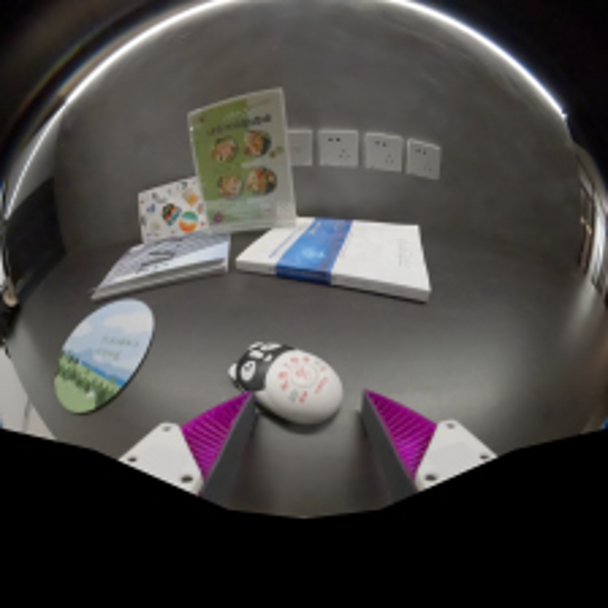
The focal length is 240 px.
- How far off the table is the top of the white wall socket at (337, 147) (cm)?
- 22.9 cm
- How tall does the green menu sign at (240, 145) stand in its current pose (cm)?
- 30.1 cm
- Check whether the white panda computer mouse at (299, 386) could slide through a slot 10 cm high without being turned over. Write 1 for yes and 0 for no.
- 1
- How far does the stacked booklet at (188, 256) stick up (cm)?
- 2.6 cm
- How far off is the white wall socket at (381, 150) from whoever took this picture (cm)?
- 43.2 cm
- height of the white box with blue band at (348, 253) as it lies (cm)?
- 3.3 cm
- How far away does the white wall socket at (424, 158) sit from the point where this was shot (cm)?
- 42.4 cm
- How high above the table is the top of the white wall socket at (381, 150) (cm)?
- 23.0 cm
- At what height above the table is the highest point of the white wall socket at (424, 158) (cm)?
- 23.2 cm
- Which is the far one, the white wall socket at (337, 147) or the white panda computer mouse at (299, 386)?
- the white wall socket
